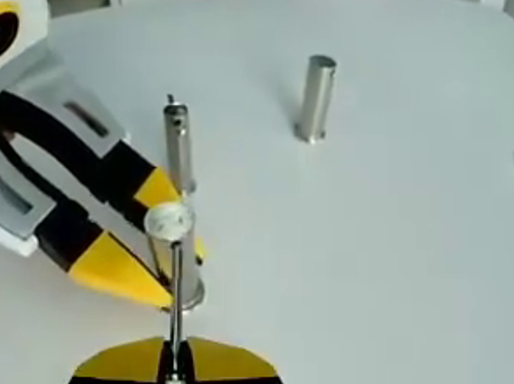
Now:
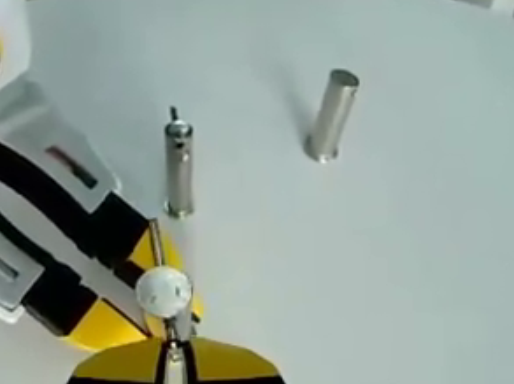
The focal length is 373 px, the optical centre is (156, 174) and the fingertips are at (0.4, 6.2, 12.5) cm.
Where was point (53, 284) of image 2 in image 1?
[63, 219]
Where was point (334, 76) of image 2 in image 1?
[312, 61]
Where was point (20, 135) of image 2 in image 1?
[40, 93]
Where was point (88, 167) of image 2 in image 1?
[100, 119]
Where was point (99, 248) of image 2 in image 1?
[109, 194]
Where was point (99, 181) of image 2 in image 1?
[109, 131]
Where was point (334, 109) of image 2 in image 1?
[317, 91]
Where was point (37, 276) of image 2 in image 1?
[49, 209]
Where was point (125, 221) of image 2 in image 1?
[132, 166]
